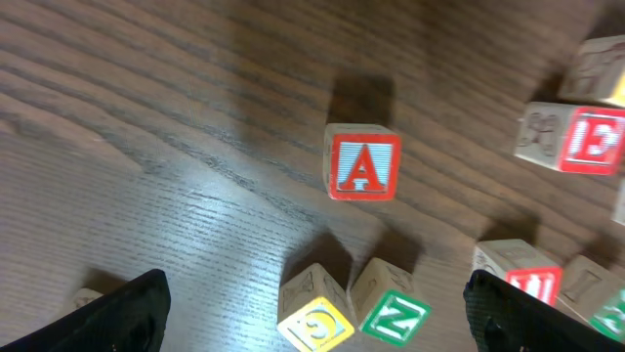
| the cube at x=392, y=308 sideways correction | Right by 0.040 metres |
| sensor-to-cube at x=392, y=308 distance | 0.161 metres |
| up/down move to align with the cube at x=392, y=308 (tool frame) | Down by 0.059 metres |
